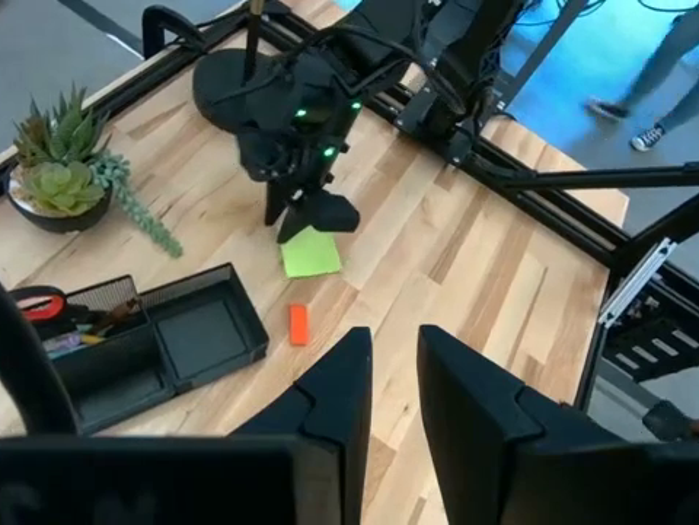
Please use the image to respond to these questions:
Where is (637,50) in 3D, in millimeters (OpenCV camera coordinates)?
(1845, -1359, 2990)

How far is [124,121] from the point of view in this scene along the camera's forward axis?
2.084 ft

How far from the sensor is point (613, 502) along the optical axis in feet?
0.127

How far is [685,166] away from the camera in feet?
1.983

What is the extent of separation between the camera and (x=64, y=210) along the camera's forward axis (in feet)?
1.585

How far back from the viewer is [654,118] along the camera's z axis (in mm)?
2661

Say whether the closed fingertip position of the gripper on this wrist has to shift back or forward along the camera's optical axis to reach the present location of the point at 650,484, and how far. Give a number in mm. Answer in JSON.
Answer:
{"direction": "back", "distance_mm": 74}

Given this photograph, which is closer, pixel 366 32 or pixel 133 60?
pixel 366 32

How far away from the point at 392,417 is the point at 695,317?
1.819 ft

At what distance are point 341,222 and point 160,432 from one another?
0.285 m

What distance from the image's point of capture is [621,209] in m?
0.839

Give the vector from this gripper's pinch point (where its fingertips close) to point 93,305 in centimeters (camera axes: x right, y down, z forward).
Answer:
(-24.3, 1.9, 31.8)

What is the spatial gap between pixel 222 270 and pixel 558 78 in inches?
103.28

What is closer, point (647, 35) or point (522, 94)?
point (522, 94)

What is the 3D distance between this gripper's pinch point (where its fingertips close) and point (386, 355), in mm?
483

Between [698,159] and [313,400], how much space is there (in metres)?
3.240

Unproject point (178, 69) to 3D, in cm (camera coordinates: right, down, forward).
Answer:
(-25.3, -28.5, 70.0)

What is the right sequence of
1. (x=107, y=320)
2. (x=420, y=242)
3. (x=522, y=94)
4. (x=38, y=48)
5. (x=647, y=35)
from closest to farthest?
(x=107, y=320) < (x=420, y=242) < (x=38, y=48) < (x=522, y=94) < (x=647, y=35)

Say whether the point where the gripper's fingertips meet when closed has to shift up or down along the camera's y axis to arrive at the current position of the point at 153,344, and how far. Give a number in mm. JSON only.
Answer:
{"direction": "down", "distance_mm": 61}

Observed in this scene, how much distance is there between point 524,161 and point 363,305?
1.412 ft

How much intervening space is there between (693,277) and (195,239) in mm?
809

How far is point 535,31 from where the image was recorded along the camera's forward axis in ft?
8.401

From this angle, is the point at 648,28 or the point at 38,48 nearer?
the point at 38,48

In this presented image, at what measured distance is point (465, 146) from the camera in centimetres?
76.0

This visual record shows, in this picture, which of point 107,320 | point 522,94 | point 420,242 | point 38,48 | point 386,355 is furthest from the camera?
point 522,94

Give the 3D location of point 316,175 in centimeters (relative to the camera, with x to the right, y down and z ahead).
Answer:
(-3.7, -9.8, 53.7)

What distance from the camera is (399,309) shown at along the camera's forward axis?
61.6cm
